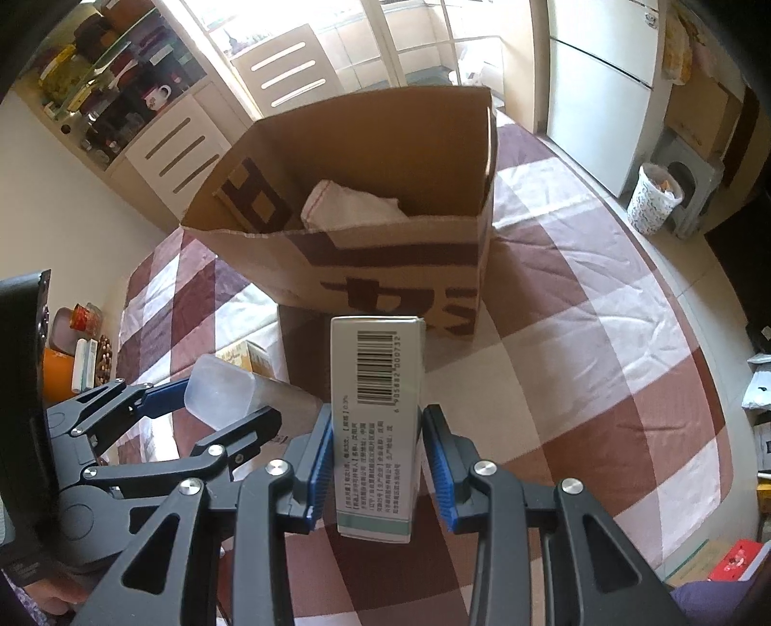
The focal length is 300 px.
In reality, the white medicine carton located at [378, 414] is 1.2 inches wide.
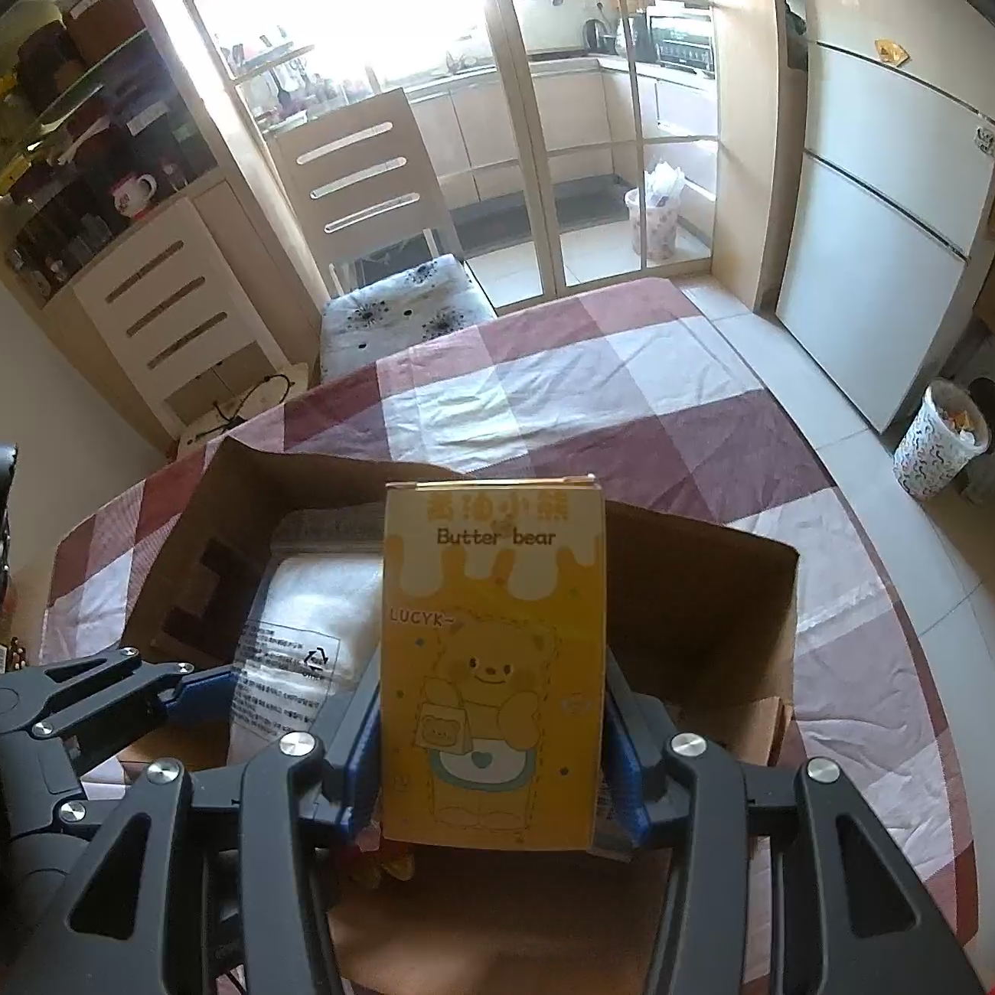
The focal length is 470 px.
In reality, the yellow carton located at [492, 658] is 1.8 inches wide.
